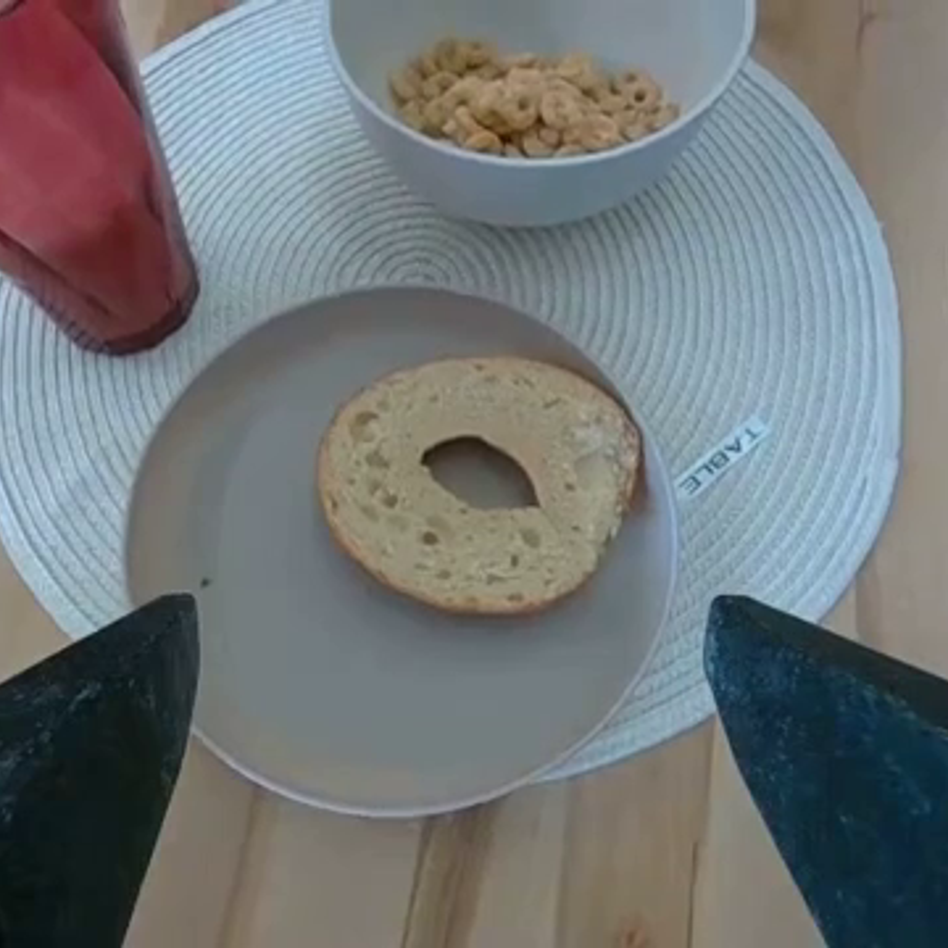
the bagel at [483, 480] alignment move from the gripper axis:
right by 2.6 cm; down by 4.8 cm
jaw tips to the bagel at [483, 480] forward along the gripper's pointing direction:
19.0 cm
